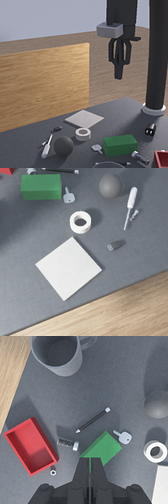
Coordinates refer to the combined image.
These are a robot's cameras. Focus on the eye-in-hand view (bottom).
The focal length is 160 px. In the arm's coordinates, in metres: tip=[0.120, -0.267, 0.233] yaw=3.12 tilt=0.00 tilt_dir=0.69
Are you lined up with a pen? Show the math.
Pen: pixel (93, 420)
Spot straight below the gripper: (90, 417)
Offset right in the picture: about 0.007 m
Offset up in the picture: about -0.004 m
Picture right, in the arm's axes = (cos(yaw), sin(yaw)) = (cos(3.12), sin(3.12)) = (-1.000, 0.022)
Picture up, in the arm's axes = (-sin(yaw), cos(yaw)) = (-0.022, -1.000)
Move = offset right * picture right + offset up * picture up = 0.007 * (-1.000, 0.022) + (-0.004) * (-0.022, -1.000) = (-0.007, 0.004) m
Target = tip + move = (0.120, -0.267) + (-0.007, 0.004) = (0.113, -0.263) m
Length of the move = sqrt((-0.007)^2 + 0.004^2) = 0.008 m
Lined up (within 0.02 m)? 0.008 < 0.02, so yes
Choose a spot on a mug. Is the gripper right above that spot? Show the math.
Mug: pixel (60, 352)
Spot straight below the gripper: (90, 417)
Offset right in the picture: about -0.069 m
Offset up in the picture: about 0.152 m
Picture right, in the arm's axes = (cos(yaw), sin(yaw)) = (cos(3.12), sin(3.12)) = (-1.000, 0.022)
Picture up, in the arm's axes = (-sin(yaw), cos(yaw)) = (-0.022, -1.000)
Move = offset right * picture right + offset up * picture up = -0.069 * (-1.000, 0.022) + 0.152 * (-0.022, -1.000) = (0.066, -0.154) m
Target = tip + move = (0.120, -0.267) + (0.066, -0.154) = (0.186, -0.421) m
Length of the move = sqrt(0.066^2 + (-0.154)^2) = 0.168 m
Lined up (within 0.02 m)? 0.168 >= 0.02, so no
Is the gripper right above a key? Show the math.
Key: pixel (123, 437)
Spot straight below the gripper: (90, 417)
Offset right in the picture: about 0.083 m
Offset up in the picture: about -0.047 m
Picture right, in the arm's axes = (cos(yaw), sin(yaw)) = (cos(3.12), sin(3.12)) = (-1.000, 0.022)
Picture up, in the arm's axes = (-sin(yaw), cos(yaw)) = (-0.022, -1.000)
Move = offset right * picture right + offset up * picture up = 0.083 * (-1.000, 0.022) + (-0.047) * (-0.022, -1.000) = (-0.082, 0.049) m
Target = tip + move = (0.120, -0.267) + (-0.082, 0.049) = (0.038, -0.218) m
Length of the move = sqrt((-0.082)^2 + 0.049^2) = 0.096 m
Lined up (within 0.02 m)? 0.096 >= 0.02, so no
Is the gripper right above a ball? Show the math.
Ball: pixel (159, 404)
Spot straight below the gripper: (90, 417)
Offset right in the picture: about 0.140 m
Offset up in the picture: about 0.036 m
Picture right, in the arm's axes = (cos(yaw), sin(yaw)) = (cos(3.12), sin(3.12)) = (-1.000, 0.022)
Picture up, in the arm's axes = (-sin(yaw), cos(yaw)) = (-0.022, -1.000)
Move = offset right * picture right + offset up * picture up = 0.140 * (-1.000, 0.022) + 0.036 * (-0.022, -1.000) = (-0.141, -0.033) m
Target = tip + move = (0.120, -0.267) + (-0.141, -0.033) = (-0.021, -0.300) m
Length of the move = sqrt((-0.141)^2 + (-0.033)^2) = 0.145 m
Lined up (within 0.02 m)? 0.145 >= 0.02, so no
